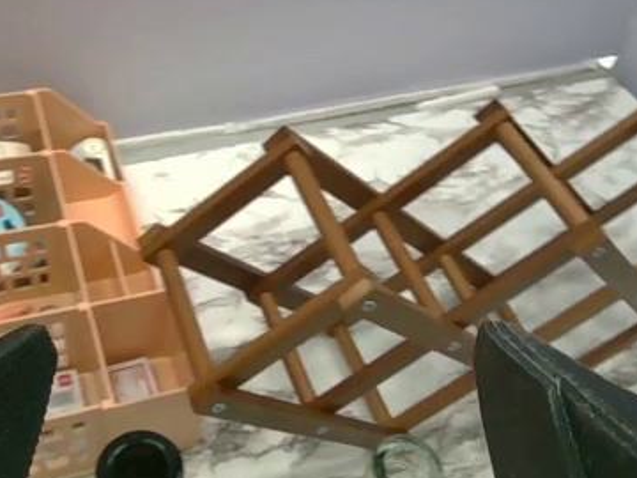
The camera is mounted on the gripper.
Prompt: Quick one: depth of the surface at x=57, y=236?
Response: ~22.7 in

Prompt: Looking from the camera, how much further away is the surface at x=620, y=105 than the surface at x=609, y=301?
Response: ~16.9 in

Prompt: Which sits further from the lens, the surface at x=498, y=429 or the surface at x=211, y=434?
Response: the surface at x=211, y=434

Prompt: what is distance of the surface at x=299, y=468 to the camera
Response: ~22.5 in

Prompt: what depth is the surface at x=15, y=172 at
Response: ~24.8 in

